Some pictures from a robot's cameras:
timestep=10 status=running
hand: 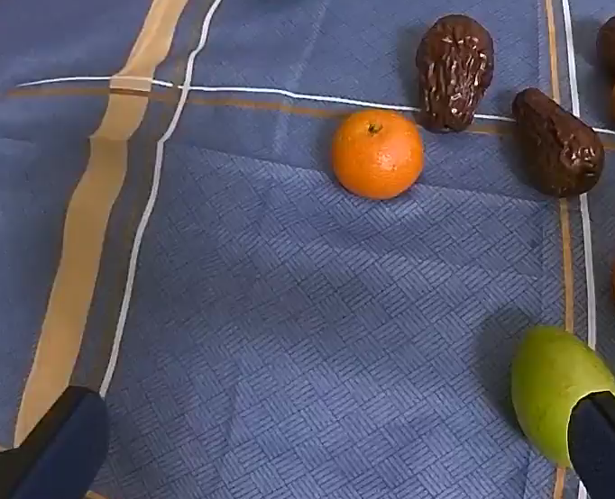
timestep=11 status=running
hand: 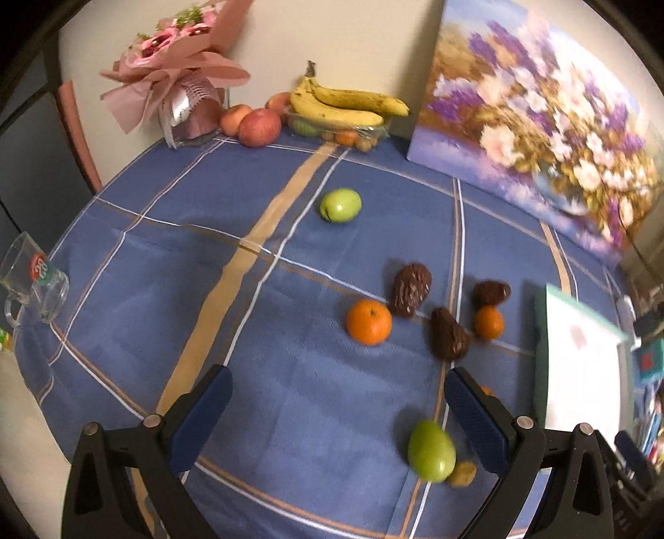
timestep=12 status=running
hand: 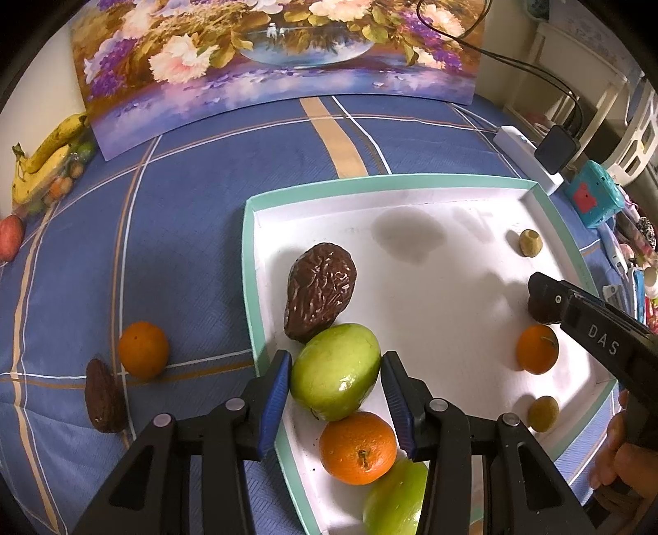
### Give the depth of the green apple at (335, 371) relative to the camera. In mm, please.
99 mm

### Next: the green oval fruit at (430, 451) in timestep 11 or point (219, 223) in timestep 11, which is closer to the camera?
the green oval fruit at (430, 451) in timestep 11

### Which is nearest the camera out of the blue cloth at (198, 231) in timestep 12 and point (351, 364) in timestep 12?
point (351, 364) in timestep 12

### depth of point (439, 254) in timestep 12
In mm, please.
174 mm

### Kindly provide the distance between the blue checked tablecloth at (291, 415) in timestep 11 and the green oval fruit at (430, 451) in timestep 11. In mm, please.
113 mm

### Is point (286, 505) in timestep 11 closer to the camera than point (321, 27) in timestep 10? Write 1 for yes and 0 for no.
1

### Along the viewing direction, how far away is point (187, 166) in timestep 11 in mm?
343 mm

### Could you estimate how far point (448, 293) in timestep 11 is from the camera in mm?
258 mm

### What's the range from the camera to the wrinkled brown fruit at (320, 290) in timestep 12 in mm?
128 mm

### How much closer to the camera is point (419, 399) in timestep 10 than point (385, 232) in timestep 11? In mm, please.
89 mm

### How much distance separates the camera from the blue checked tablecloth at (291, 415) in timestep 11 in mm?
185 mm

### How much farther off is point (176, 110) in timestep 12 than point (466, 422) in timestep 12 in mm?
151 mm

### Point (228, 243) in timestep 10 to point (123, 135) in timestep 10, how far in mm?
92 mm

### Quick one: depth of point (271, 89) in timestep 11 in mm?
401 mm

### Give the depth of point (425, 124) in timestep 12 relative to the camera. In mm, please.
252 mm

